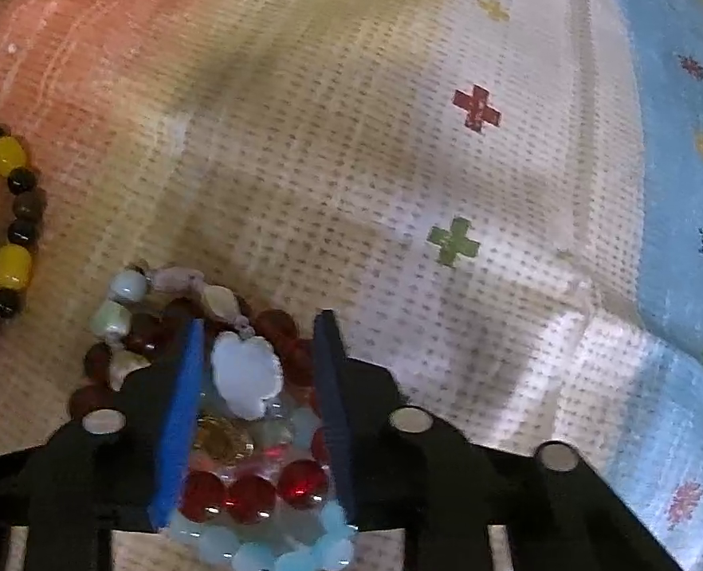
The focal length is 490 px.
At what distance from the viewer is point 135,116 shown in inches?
5.58

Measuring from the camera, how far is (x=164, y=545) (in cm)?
11.8

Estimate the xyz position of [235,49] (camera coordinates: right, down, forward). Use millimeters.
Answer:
(-39, -83, 155)

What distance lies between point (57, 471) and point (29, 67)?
152 mm

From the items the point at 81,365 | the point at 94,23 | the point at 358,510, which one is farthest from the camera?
the point at 94,23

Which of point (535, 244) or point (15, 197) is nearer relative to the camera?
point (15, 197)

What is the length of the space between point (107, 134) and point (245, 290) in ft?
0.23

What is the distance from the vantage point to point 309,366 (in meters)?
0.13

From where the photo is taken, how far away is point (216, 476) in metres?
0.11

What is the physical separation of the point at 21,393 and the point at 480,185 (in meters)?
0.16

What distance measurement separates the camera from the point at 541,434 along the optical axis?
5.69 inches

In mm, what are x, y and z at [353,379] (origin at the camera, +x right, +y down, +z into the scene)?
(1, 19, 96)

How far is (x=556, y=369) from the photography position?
150mm

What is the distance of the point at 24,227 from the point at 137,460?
9.8 cm

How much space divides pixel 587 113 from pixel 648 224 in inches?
2.11

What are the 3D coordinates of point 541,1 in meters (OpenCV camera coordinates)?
(0.100, -0.133, 0.199)

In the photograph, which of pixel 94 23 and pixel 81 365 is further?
pixel 94 23

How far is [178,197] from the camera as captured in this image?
14.0cm

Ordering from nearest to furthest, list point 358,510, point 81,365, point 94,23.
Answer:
point 358,510 → point 81,365 → point 94,23

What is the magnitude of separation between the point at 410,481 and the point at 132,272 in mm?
98

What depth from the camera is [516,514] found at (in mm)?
73

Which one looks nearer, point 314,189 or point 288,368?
point 288,368

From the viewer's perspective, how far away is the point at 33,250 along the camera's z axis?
0.422 ft
